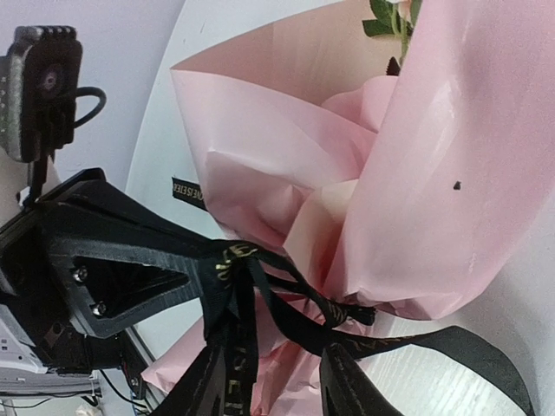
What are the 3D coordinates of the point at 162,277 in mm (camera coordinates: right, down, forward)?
(-49, 31, 128)

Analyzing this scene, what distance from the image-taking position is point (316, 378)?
137 millimetres

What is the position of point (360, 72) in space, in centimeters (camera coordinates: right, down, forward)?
(6.6, -10.2, 20.1)

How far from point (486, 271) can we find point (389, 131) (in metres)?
0.07

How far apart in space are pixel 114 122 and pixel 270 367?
1.836 feet

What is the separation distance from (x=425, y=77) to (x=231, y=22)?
1.227 feet

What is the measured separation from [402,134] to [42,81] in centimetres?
13.3

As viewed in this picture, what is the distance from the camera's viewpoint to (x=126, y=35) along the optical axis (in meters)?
0.50

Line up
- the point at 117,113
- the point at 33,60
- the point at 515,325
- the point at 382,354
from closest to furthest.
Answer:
the point at 33,60
the point at 515,325
the point at 382,354
the point at 117,113

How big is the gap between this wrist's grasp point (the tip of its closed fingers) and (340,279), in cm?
4.5

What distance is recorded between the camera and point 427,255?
9.6 centimetres

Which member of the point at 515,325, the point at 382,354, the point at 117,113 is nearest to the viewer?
the point at 515,325

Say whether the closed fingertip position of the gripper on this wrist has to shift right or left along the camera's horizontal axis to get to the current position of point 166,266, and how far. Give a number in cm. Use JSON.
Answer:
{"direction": "left", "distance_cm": 4.3}

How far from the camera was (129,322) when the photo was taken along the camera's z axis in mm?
122

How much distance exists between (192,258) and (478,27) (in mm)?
123

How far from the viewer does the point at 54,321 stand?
0.349 feet

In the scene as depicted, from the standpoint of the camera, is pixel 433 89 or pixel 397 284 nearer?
pixel 433 89

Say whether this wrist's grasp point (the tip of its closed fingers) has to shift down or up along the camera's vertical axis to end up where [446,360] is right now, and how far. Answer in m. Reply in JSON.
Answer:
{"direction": "down", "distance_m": 0.037}

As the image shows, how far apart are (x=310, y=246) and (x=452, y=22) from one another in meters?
0.10

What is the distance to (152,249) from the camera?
107mm

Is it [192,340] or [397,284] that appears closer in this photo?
[397,284]

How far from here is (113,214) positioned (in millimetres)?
116

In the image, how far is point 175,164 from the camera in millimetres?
400

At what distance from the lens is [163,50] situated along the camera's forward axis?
1.837ft

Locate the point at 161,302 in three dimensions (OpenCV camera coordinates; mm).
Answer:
(-48, 41, 120)

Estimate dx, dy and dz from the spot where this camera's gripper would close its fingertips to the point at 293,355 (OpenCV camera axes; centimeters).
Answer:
(0.9, 2.6, 5.0)

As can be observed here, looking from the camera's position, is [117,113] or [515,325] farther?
[117,113]
